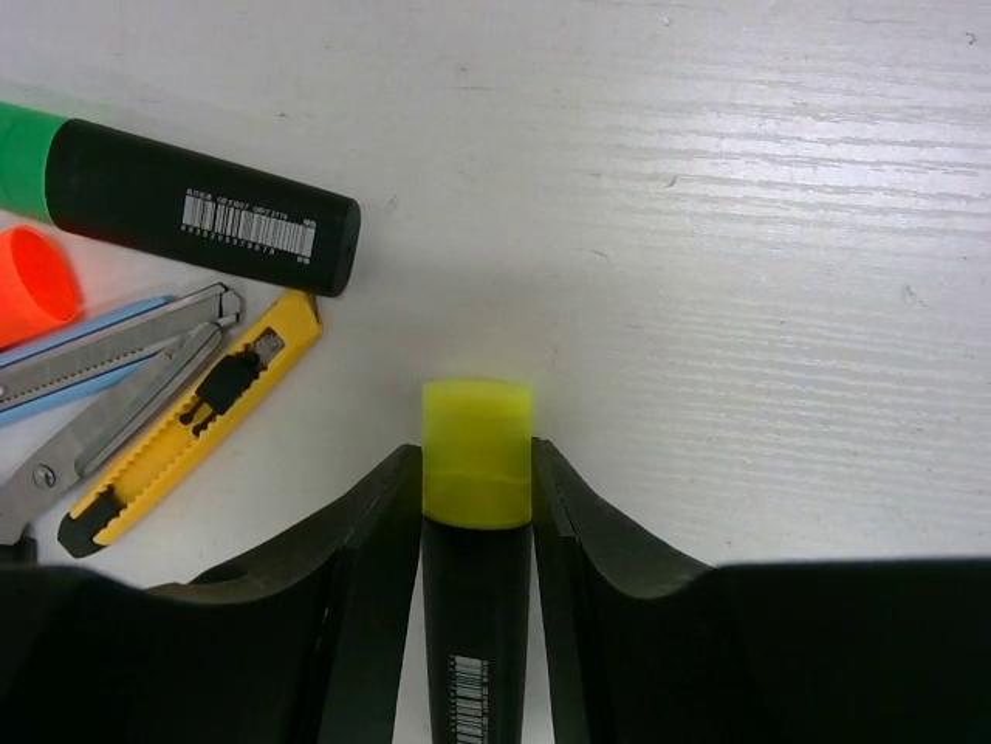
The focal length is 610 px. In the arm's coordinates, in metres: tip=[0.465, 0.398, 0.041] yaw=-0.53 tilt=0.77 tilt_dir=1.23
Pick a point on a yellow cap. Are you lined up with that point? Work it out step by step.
Yellow cap: pixel (477, 427)
Going straight down, the gripper lands at: (477, 455)
Offset right in the image ≈ 0.003 m
Offset up in the image ≈ 0.010 m
Image right, in the arm's axes = (cos(yaw), sin(yaw)) = (cos(-0.53), sin(-0.53)) = (0.863, -0.506)
Image up, in the arm's axes = (-sin(yaw), cos(yaw)) = (0.506, 0.863)
Move = offset right · image right + offset up · image up = 0.003 · (0.863, -0.506) + 0.010 · (0.506, 0.863) = (0.008, 0.007) m
Target = tip + move = (0.465, 0.398) + (0.008, 0.007) = (0.473, 0.405) m
Length of the move = √(0.008² + 0.007²) = 0.011 m
Lined up (within 0.02 m)? 0.011 < 0.02, so yes
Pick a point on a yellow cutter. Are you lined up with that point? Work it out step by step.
Yellow cutter: pixel (194, 416)
Going straight down, the gripper lands at: (477, 455)
Offset right in the image ≈ -0.075 m
Offset up in the image ≈ 0.008 m
Image right, in the arm's axes = (cos(yaw), sin(yaw)) = (cos(-0.53), sin(-0.53)) = (0.863, -0.506)
Image up, in the arm's axes = (-sin(yaw), cos(yaw)) = (0.506, 0.863)
Move = offset right · image right + offset up · image up = -0.075 · (0.863, -0.506) + 0.008 · (0.506, 0.863) = (-0.061, 0.045) m
Target = tip + move = (0.465, 0.398) + (-0.061, 0.045) = (0.404, 0.443) m
Length of the move = √((-0.061)² + 0.045²) = 0.076 m
Lined up (within 0.02 m)? 0.076 ≥ 0.02, so no
